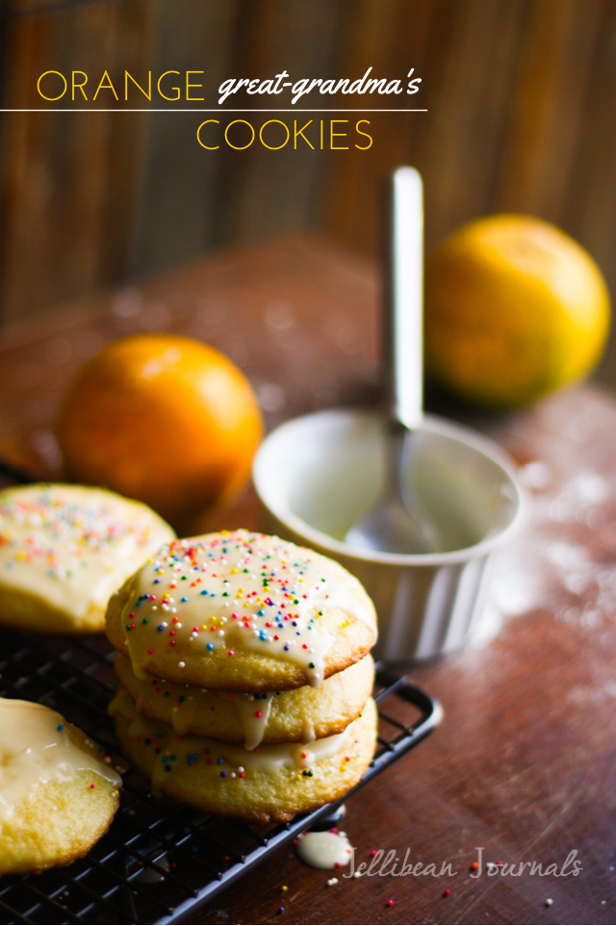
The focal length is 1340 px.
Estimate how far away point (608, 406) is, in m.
0.584
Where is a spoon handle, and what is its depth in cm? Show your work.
Position in the image: (404, 300)
Edges: (404, 425), (406, 167)
Apparent span = √((406 − 404)² + (425 − 167)²) = 258 px
Real span ≈ 9.0 cm
Distance from the camera = focal length × real span ÷ apparent span = 1340 × 9.0 ÷ 258 = 46.7 cm
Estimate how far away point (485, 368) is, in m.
0.540
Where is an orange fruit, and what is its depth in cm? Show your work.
Position in the image: (162, 424)
Edges: (62, 403), (256, 446)
Apparent span = √((256 − 62)² + (446 − 403)²) = 199 px
Real span ≈ 6.9 cm
Distance from the camera = focal length × real span ÷ apparent span = 1340 × 6.9 ÷ 199 = 46.5 cm
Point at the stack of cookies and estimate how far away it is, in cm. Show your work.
Position in the image: (245, 675)
Edges: (185, 542), (303, 810)
Apparent span = √((303 − 185)² + (810 − 542)²) = 293 px
Real span ≈ 7.8 cm
Distance from the camera = focal length × real span ÷ apparent span = 1340 × 7.8 ÷ 293 = 35.7 cm
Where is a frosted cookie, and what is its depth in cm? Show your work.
Position in the image: (242, 615)
Edges: (107, 613), (374, 617)
Apparent span = √((374 − 107)² + (617 − 613)²) = 267 px
Real span ≈ 7.2 cm
Distance from the camera = focal length × real span ÷ apparent span = 1340 × 7.2 ÷ 267 = 36.1 cm
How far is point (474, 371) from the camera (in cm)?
54.3
